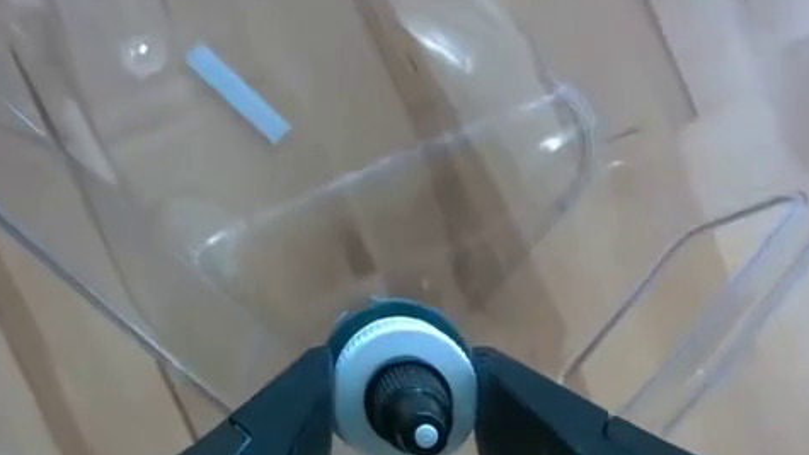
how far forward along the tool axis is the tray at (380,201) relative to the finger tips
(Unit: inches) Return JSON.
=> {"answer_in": 4.3}
